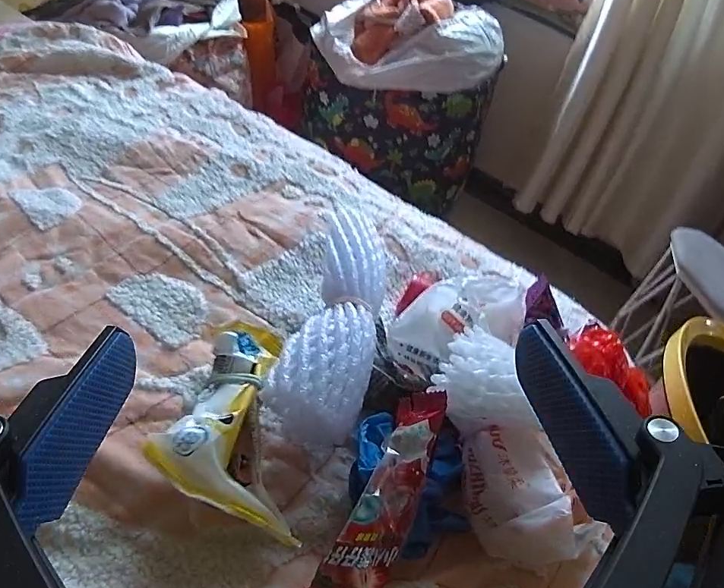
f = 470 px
Operator: Is the point at (x=479, y=103) nearer than 90 cm to the camera or not? (Y/N)
Robot: N
Operator: Give me the direct distance from the point at (x=479, y=103) to the point at (x=26, y=262). Use cm.
Robot: around 111.7 cm
Operator: Would you say the point at (x=477, y=31) lies more than 140 cm from where the camera is? (Y/N)
Robot: N
Operator: quick check: the point at (x=26, y=262) or the point at (x=602, y=246) closer to cam?
Robot: the point at (x=26, y=262)
Operator: Which is farther away in this picture, the point at (x=227, y=312) or the point at (x=495, y=75)?
Robot: the point at (x=495, y=75)
Operator: Estimate the distance from the camera to the point at (x=239, y=55). Use cm.
Robot: around 123.6 cm
